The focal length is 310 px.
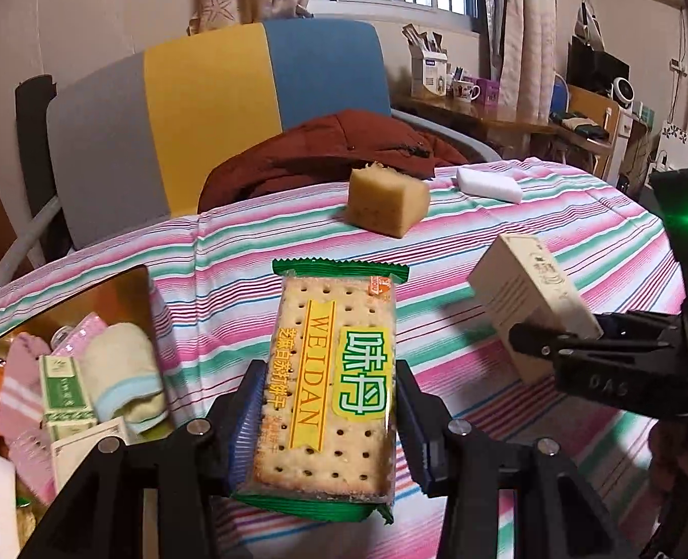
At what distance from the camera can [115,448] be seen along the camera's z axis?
0.057 meters

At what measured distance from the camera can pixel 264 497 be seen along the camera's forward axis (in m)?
0.080

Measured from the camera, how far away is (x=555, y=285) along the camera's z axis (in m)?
0.174

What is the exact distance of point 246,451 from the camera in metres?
0.077

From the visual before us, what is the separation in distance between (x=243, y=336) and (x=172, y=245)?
0.620 feet

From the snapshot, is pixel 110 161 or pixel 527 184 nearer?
pixel 527 184

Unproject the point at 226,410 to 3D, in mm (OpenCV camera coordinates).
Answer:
(-34, 39, 82)

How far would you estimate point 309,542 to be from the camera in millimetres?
115

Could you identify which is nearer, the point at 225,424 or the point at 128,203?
the point at 225,424

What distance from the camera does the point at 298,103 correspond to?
0.815 meters

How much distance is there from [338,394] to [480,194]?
40.4 centimetres

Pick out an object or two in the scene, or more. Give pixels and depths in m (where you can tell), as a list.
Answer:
- striped cloth (436, 513): 0.123 m
- container (131, 294): 0.216 m
- green carton (65, 397)
- cracker pack (334, 386): 0.102 m

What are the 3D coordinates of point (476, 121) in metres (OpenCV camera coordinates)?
(0.425, -0.499, 0.838)

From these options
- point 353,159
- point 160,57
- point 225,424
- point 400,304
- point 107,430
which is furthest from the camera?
point 160,57

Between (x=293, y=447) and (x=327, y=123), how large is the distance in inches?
20.03

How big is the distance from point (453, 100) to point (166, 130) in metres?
1.123

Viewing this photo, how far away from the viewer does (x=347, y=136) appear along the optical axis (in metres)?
0.461

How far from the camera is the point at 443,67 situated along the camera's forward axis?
104.3 centimetres
